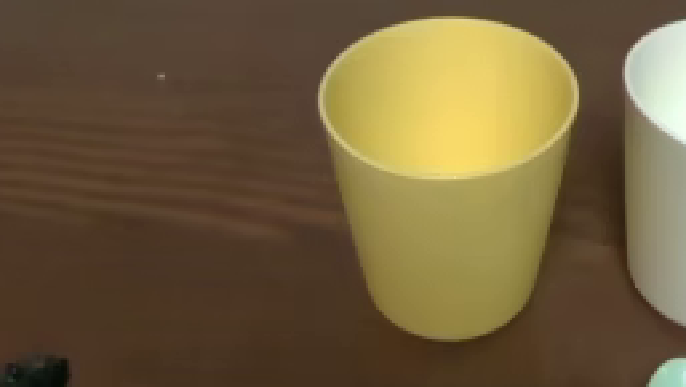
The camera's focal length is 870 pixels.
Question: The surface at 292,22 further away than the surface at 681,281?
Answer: Yes

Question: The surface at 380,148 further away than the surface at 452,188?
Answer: Yes

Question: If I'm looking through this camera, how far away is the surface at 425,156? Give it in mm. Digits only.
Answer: 305

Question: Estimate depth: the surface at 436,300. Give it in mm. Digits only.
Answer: 269

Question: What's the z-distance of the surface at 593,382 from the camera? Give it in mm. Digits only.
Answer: 270

